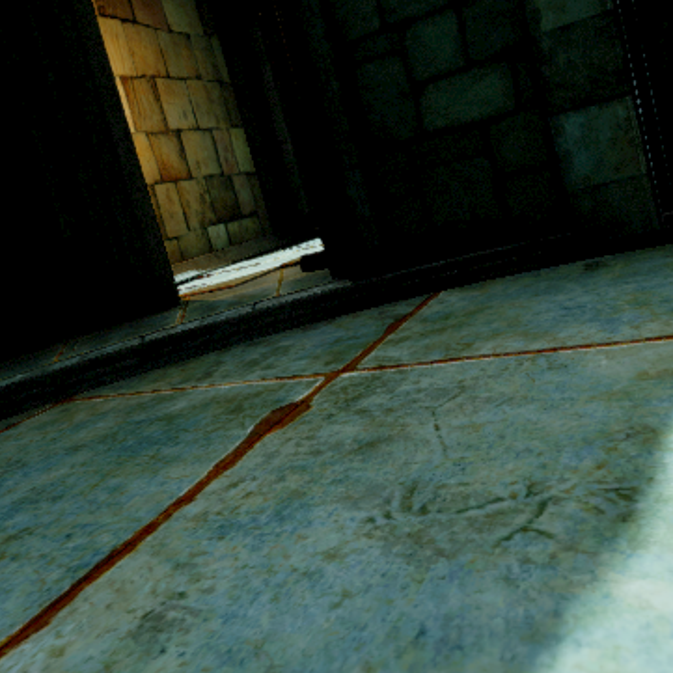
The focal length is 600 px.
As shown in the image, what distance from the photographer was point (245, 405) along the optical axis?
221 cm

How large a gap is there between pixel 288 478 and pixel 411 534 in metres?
0.46

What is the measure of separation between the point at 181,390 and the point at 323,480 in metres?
1.36

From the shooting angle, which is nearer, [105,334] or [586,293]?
[586,293]

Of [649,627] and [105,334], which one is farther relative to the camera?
[105,334]

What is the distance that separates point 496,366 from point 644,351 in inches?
16.8

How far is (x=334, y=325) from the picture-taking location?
10.2ft

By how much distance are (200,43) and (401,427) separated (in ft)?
29.6

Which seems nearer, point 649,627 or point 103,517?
point 649,627

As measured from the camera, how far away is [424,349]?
89.0 inches

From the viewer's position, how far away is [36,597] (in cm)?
134

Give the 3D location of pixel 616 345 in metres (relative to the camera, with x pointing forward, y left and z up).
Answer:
(1.75, -0.83, -0.02)

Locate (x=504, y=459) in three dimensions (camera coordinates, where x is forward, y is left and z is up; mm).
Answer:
(1315, -364, -258)

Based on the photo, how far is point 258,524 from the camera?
1358 millimetres

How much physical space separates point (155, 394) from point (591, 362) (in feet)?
6.09

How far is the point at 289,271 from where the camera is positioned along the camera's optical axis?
5796 mm

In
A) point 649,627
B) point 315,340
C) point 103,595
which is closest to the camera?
point 649,627

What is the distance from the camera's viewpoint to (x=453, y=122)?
10.4 ft

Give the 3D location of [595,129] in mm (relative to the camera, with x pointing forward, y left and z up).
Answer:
(2805, -1298, 1036)

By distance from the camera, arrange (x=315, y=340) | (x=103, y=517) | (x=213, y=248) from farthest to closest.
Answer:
1. (x=213, y=248)
2. (x=315, y=340)
3. (x=103, y=517)

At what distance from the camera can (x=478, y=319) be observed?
8.05 feet

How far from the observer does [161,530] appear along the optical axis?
1467 millimetres

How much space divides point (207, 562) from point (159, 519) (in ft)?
0.99
